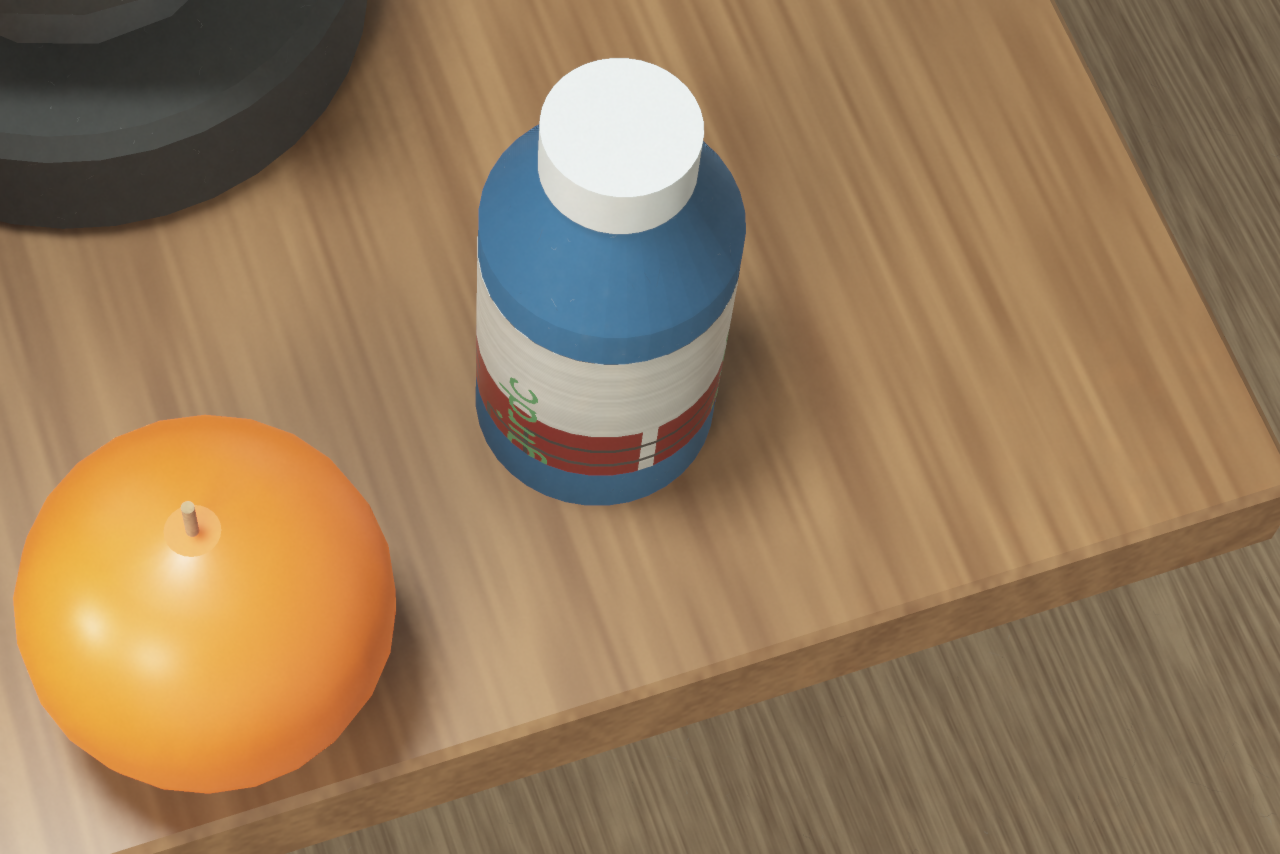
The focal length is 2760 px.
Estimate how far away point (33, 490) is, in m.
0.58
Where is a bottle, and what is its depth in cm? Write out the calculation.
Pixel: (605, 287)
Endpoints: (477, 260), (733, 303)
Size in pixels = √((733 − 477)² + (303 − 260)²) = 260 px
True size ≈ 5.0 cm
Depth = focal length × true size ÷ size in pixels = 2760 × 5.0 ÷ 260 = 53.1 cm
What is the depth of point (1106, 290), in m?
0.62
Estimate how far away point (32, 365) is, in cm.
59.4
